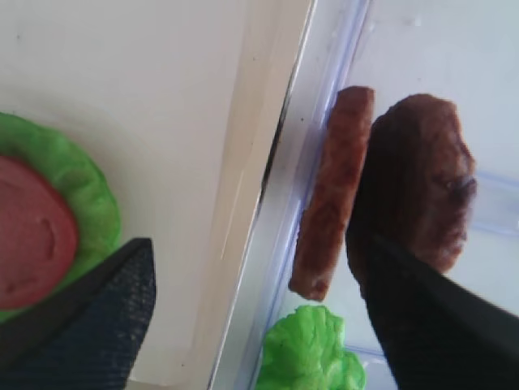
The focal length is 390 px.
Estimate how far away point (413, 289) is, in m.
0.091
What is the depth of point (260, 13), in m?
0.195
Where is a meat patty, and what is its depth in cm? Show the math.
Pixel: (325, 218)
Edge pixels: (304, 296), (361, 87)
Apparent span = √((361 - 304)² + (296 - 87)²) = 217 px
Actual span ≈ 8.0 cm
Depth = focal length · actual span / apparent span = 390 · 8.0 / 217 = 14.4 cm
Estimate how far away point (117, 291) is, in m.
0.094
